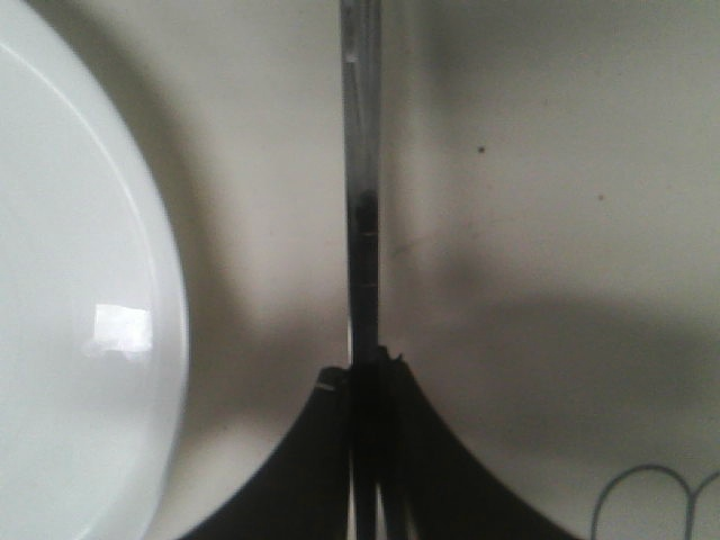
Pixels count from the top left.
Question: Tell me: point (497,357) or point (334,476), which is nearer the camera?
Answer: The nearer one is point (334,476).

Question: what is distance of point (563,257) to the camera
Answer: Around 137 mm.

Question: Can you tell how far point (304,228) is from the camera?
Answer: 137 mm, roughly.

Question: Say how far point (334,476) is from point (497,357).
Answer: Roughly 74 mm in a straight line.

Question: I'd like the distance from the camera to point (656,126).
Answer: 133 mm or so.

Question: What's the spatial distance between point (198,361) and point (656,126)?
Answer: It comes to 126 mm.

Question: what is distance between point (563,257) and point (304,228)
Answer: Approximately 64 mm.

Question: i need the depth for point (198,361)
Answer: Estimated at 141 mm.

